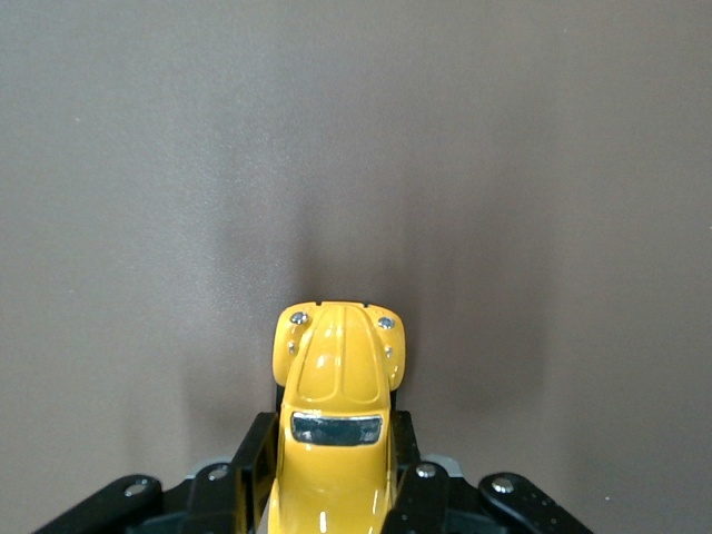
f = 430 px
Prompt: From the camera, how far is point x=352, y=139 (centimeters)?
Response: 15.6 cm

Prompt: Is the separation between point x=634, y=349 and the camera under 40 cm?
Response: Yes

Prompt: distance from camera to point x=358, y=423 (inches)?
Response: 5.3 in

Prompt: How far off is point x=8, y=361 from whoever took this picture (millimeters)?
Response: 152 mm

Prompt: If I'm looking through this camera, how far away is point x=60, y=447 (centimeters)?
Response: 15.6 cm

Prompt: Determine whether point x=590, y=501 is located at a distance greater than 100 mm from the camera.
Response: Yes

